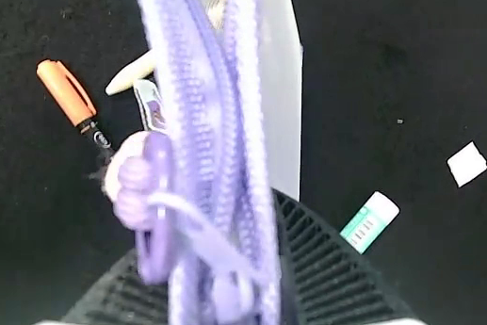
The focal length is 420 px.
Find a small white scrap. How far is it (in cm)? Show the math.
Pixel: (465, 163)
Edges: (452, 174), (480, 154)
Apparent span = √((480 - 452)² + (174 - 154)²) = 34 px
True span ≈ 2.4 cm
Distance from the camera = focal length × true span / apparent span = 420 × 2.4 / 34 = 29.6 cm
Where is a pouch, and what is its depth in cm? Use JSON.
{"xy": [229, 102], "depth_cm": 10.2}
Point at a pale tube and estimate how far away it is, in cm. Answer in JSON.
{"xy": [132, 73], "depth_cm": 26.5}
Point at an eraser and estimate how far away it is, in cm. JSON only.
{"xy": [369, 221], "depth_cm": 28.2}
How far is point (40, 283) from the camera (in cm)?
27.0
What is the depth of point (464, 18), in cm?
29.3
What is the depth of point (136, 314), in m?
0.087
